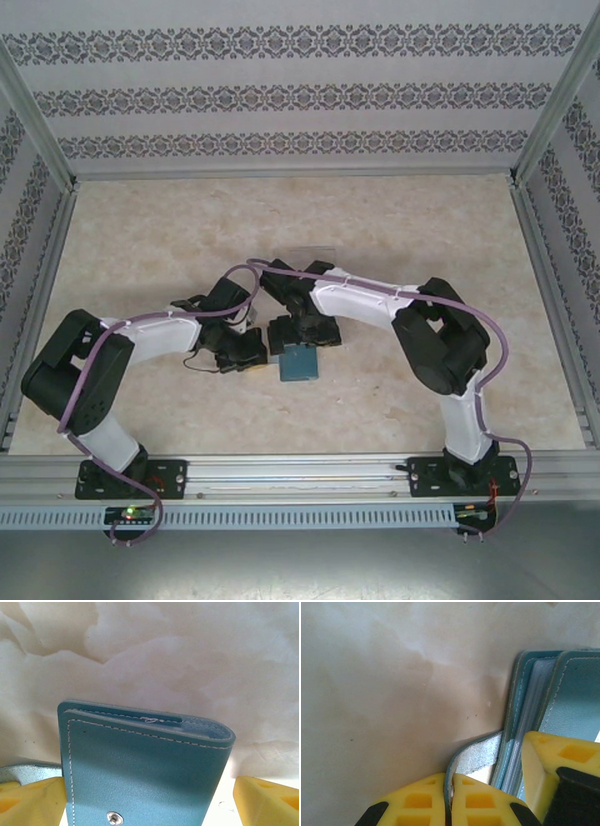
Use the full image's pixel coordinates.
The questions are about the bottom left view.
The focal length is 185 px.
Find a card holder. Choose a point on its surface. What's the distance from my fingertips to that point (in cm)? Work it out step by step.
Where the fingertips would meet: at (150, 785), depth ≈ 9.3 cm
Card holder: at (144, 774), depth ≈ 7.6 cm
Ahead = object depth - fingertip depth = 7.6 - 9.3 = -1.7 cm
Right of the fingertips ≈ -0.3 cm
Down from the fingertips ≈ -1.1 cm
Total distance = sqrt(ahead^2 + right^2 + down^2) = sqrt((-1.7)^2 + (-0.3)^2 + (-1.1)^2) = 2.0 cm
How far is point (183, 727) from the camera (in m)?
0.08
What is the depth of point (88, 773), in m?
0.08
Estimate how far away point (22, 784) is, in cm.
11.0
